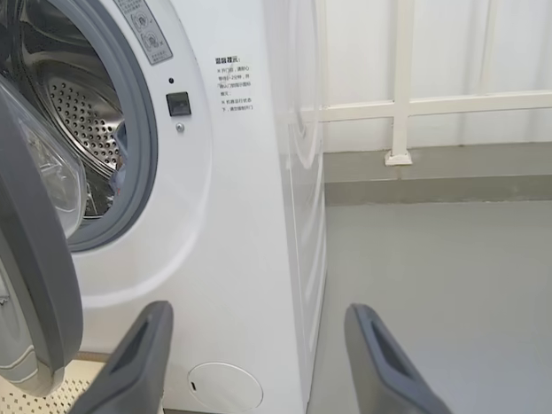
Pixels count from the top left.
### What's the distance from my viewpoint to the round white cap at (225, 387) in cm? Roughly is fine.
56 cm

### What's the distance from my viewpoint to the door at (6, 218) in cm? Roughly is fine.
22 cm

### What's the distance from my viewpoint to the point at (393, 303) in cm? Roughly is fine.
82 cm

### What's the distance from my viewpoint to the point at (264, 210) in cm? Roughly is fine.
43 cm

